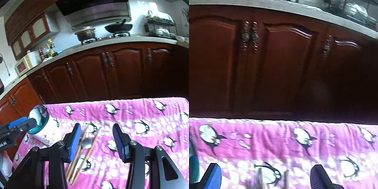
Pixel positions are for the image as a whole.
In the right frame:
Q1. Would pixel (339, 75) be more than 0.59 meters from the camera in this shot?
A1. yes

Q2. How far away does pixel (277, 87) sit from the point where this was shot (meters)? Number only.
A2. 1.053

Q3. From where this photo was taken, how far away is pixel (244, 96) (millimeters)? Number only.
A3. 1026

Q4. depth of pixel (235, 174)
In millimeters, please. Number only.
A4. 303

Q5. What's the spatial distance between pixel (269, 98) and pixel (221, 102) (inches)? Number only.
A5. 11.3

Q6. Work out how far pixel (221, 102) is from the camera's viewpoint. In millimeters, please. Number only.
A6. 1001

